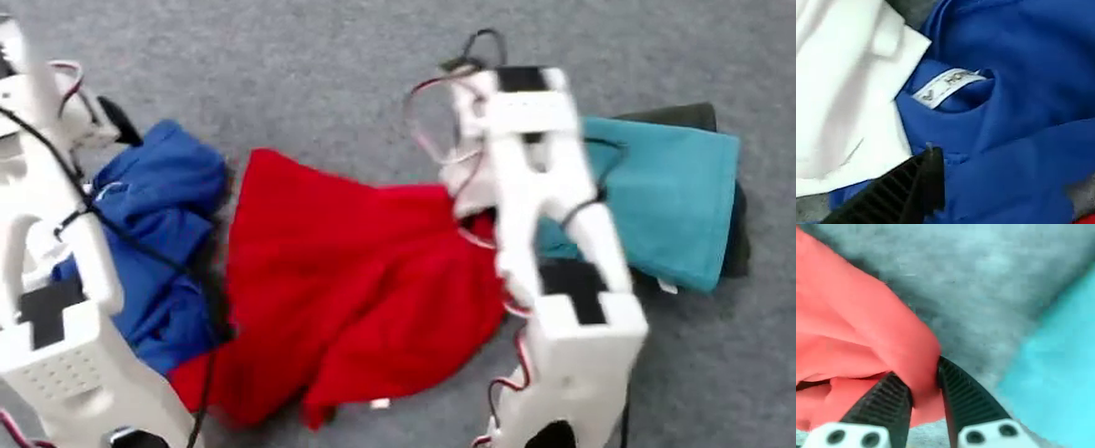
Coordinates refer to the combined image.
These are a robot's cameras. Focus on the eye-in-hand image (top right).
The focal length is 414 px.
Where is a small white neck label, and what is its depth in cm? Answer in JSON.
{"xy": [950, 86], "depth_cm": 18.7}
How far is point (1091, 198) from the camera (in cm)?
22.9
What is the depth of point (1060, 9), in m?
0.196
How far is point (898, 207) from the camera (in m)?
0.103
